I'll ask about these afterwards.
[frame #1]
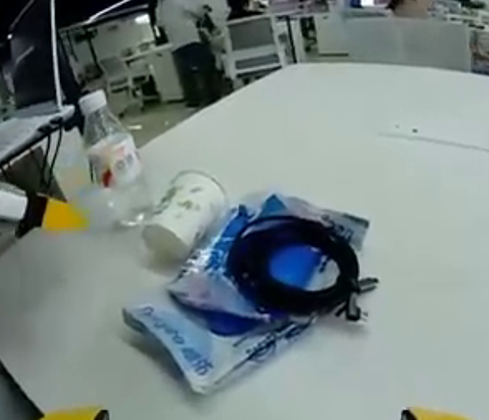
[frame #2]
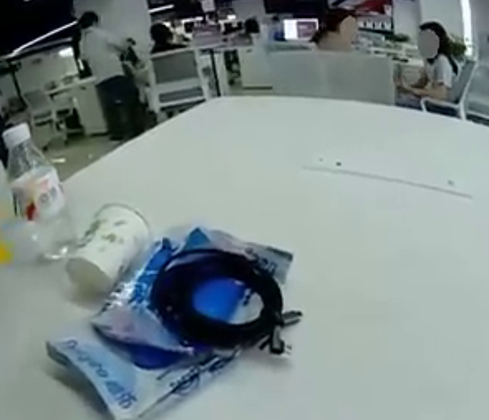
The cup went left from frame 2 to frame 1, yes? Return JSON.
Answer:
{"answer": "no"}
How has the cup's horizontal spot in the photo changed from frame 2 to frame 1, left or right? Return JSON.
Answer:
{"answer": "right"}
